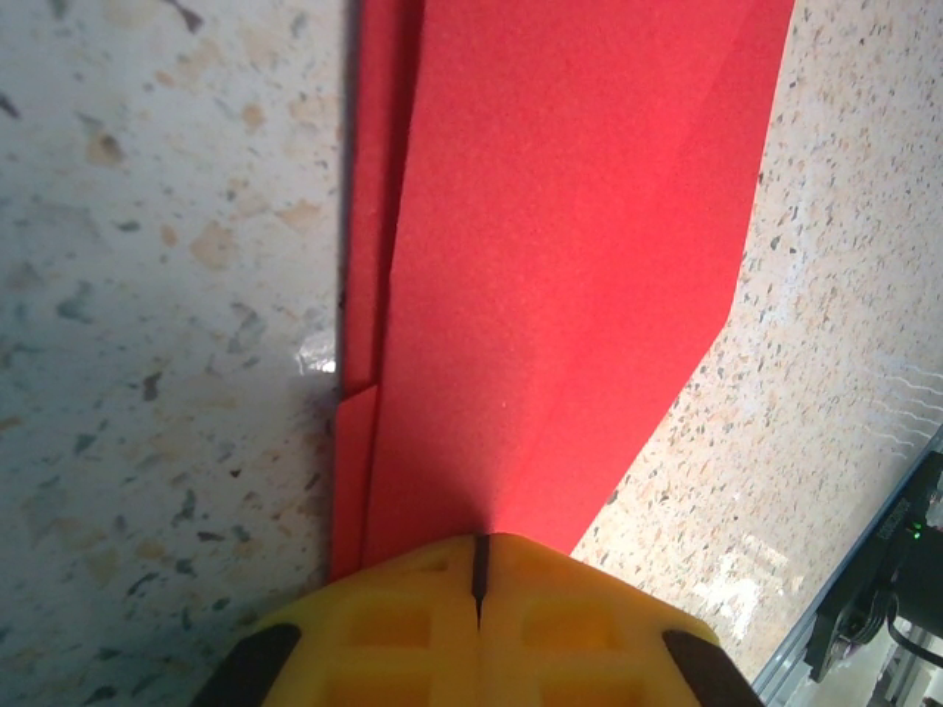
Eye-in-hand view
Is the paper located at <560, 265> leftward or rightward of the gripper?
right

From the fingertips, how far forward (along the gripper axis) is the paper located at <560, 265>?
1.3 centimetres

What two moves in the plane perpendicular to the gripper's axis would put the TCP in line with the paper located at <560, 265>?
1.1 centimetres right, 4.6 centimetres up

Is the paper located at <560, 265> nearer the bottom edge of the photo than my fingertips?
no

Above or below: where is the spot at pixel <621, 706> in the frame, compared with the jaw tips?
below

